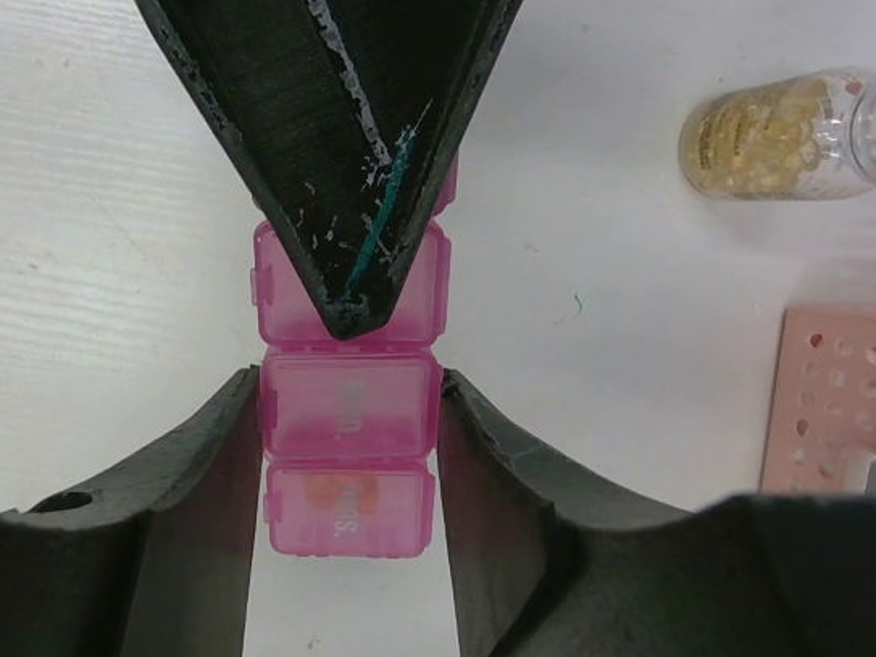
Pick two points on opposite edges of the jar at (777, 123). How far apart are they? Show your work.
Physical size ≈ 4.6 cm
Edges: (777, 83), (777, 199)
Size in the image = 199 - 83 = 116 px
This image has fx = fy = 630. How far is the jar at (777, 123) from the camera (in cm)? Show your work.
Distance from the camera = focal length * physical size / size in the image = 630 * 4.6 / 116 = 25.0 cm
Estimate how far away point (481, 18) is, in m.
0.100
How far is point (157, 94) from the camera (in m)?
0.252
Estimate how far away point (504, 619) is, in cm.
8.2
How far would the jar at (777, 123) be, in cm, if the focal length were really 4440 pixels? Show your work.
Distance from the camera = focal length * physical size / size in the image = 4440 * 4.6 / 116 = 176.1 cm
